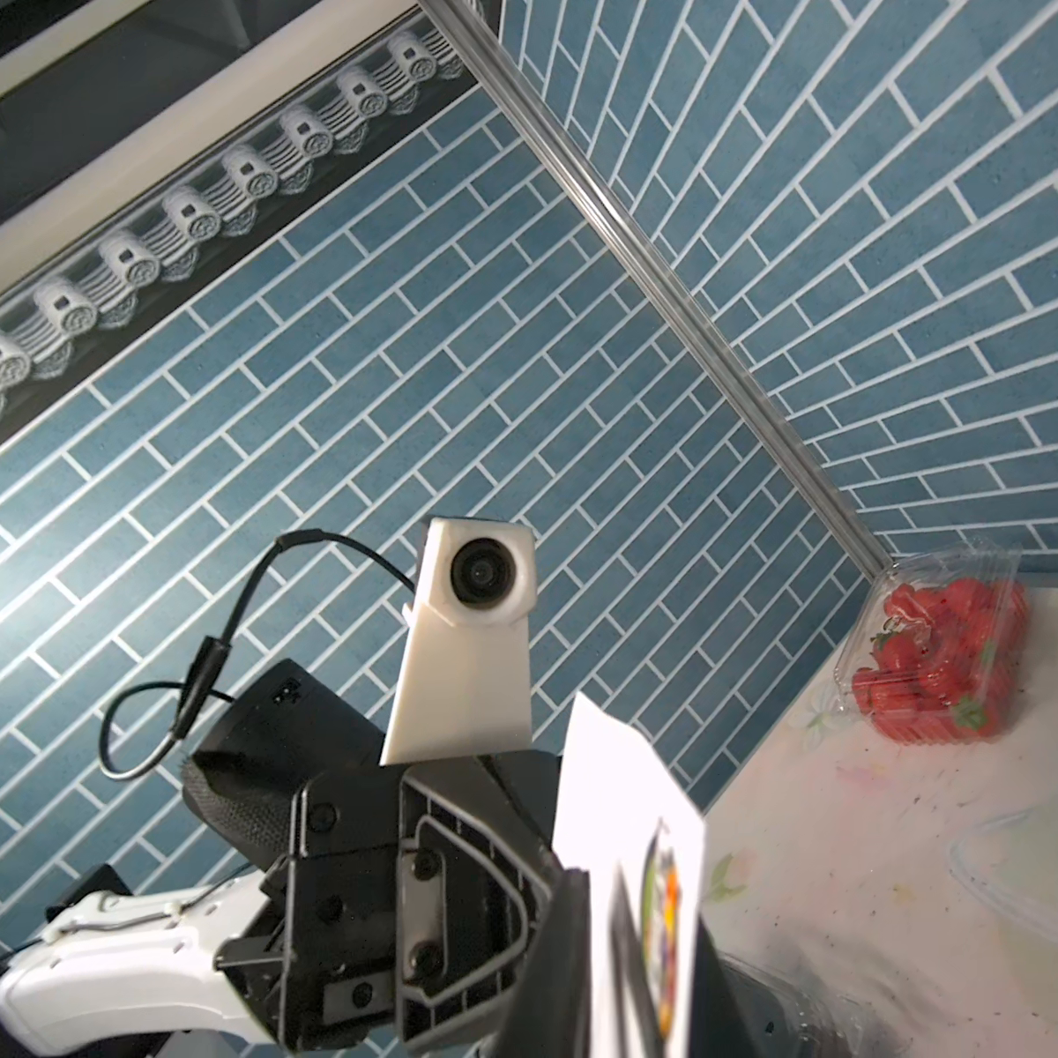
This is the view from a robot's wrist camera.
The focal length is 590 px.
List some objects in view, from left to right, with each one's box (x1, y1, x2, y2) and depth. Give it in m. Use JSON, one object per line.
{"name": "clear plastic strawberry container", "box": [834, 543, 1029, 744], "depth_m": 0.563}
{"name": "red strawberry", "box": [871, 680, 922, 717], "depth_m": 0.554}
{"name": "red strawberry", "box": [875, 633, 925, 674], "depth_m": 0.593}
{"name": "red strawberry", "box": [883, 584, 930, 624], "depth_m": 0.637}
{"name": "red strawberry", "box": [917, 644, 972, 704], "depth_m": 0.534}
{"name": "red strawberry", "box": [928, 616, 983, 665], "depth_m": 0.559}
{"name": "red strawberry", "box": [943, 577, 995, 620], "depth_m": 0.584}
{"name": "red strawberry", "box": [950, 695, 989, 732], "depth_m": 0.513}
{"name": "red strawberry", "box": [961, 610, 996, 655], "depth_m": 0.554}

